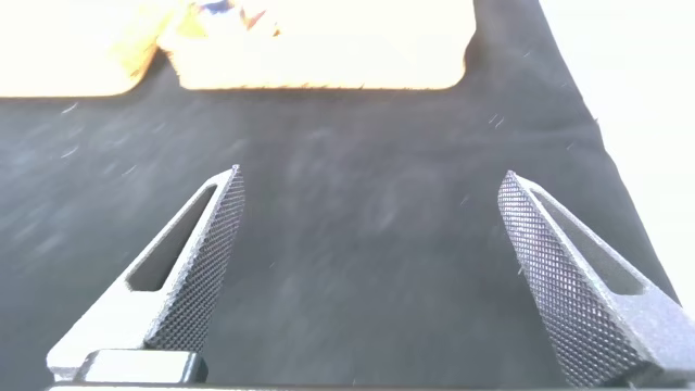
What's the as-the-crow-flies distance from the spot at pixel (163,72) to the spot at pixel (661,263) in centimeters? roughly 65.5 cm
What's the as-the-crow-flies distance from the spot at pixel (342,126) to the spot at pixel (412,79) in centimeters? roughly 11.3 cm
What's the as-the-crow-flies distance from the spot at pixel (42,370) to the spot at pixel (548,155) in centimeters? roughly 54.0 cm
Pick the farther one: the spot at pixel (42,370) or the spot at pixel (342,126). the spot at pixel (342,126)
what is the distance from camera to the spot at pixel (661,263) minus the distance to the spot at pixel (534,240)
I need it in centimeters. roughly 20.1 cm
